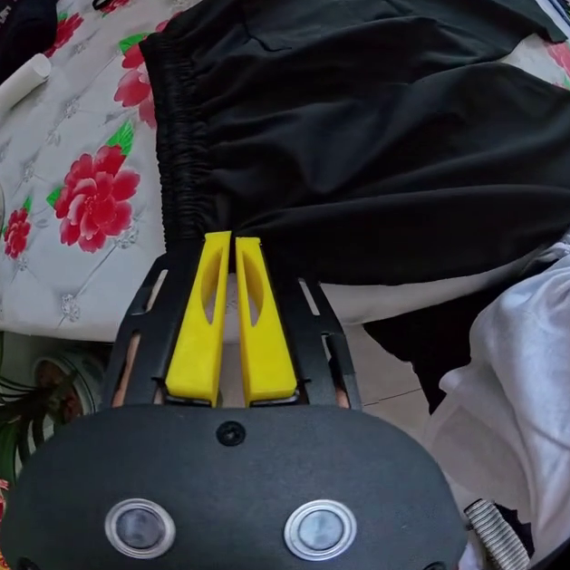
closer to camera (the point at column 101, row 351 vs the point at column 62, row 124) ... The point at column 62, row 124
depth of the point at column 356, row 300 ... 10.3 inches
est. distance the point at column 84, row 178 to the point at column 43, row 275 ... 6.2 inches
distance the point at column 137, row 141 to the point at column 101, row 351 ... 34.1 inches
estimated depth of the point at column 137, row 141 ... 9.7 inches
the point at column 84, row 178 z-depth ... 10.0 inches
